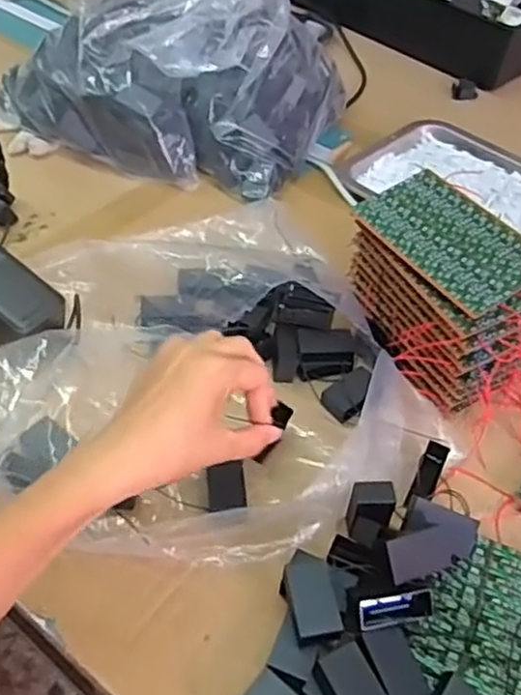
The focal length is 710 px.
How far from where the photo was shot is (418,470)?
54.7cm

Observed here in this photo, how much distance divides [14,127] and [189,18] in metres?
0.260

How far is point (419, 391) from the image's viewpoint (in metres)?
0.623

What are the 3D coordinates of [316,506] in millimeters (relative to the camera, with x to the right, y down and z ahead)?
(40, 112, 509)

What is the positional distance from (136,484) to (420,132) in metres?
0.662

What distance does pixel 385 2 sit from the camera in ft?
3.509

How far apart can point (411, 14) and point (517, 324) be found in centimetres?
69.3

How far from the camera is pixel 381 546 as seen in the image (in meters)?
0.478

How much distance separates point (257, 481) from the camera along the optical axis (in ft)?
1.847

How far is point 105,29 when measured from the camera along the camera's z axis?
79.5 centimetres

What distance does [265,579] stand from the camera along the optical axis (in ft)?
1.633

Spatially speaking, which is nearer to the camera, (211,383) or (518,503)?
(211,383)

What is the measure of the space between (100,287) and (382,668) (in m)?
0.436

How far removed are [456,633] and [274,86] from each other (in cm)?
61.5

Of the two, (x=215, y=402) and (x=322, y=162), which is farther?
(x=322, y=162)

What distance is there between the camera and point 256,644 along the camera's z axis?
473 mm

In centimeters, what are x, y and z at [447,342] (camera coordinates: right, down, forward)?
(14.9, -0.4, 56.3)

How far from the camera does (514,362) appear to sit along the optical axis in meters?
0.589

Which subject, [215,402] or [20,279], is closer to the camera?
[215,402]

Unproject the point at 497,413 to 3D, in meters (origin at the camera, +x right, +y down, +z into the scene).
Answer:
(0.203, 0.056, 0.606)

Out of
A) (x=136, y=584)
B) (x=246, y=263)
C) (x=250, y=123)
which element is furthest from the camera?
(x=250, y=123)

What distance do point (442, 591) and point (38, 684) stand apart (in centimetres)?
90.3

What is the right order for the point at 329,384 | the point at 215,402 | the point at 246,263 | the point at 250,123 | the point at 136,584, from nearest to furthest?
the point at 215,402 < the point at 136,584 < the point at 329,384 < the point at 246,263 < the point at 250,123
